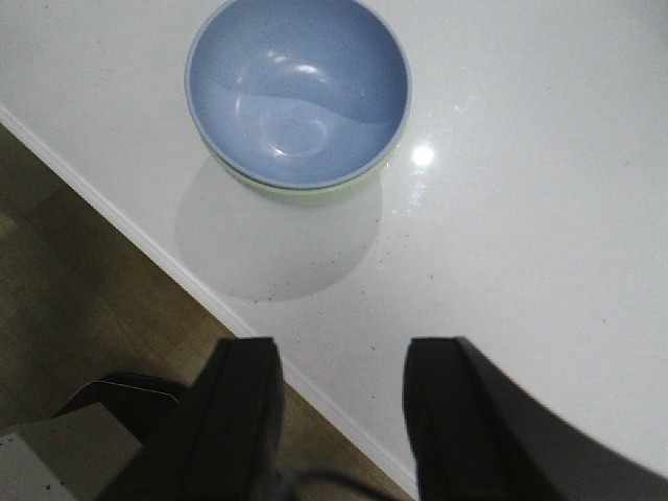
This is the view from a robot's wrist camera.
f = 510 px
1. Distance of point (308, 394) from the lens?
0.310 metres
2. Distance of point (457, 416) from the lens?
0.087 metres
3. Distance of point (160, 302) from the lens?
1.144 metres
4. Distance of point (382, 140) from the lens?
0.326 metres
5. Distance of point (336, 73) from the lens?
0.361 metres
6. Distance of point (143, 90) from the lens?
0.393 metres
